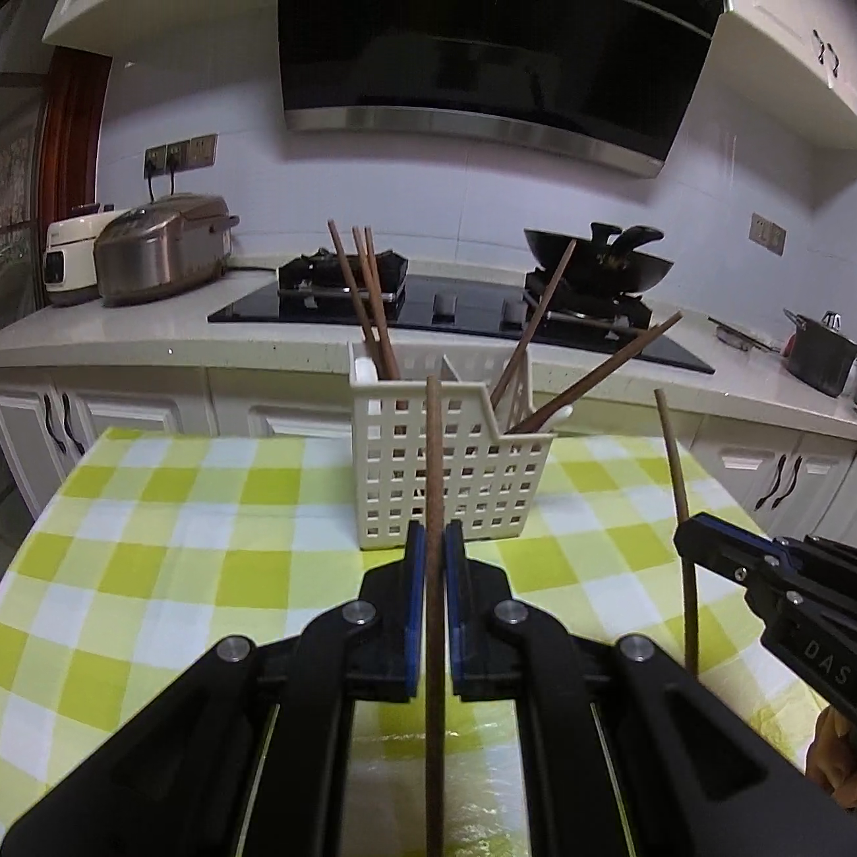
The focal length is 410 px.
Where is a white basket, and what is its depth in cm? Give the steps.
Position in the image: (494, 471)
Endpoints: (353, 446), (553, 437)
Size in pixels = √((553 − 353)² + (446 − 437)²) = 200 px
Physical size ≈ 14.1 cm
Depth = focal length × physical size ÷ size in pixels = 410 × 14.1 ÷ 200 = 28.9 cm
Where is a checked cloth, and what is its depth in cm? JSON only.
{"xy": [167, 546], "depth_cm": 28.2}
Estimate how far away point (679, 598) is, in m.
0.285
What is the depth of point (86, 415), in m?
0.531
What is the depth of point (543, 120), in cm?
67.8
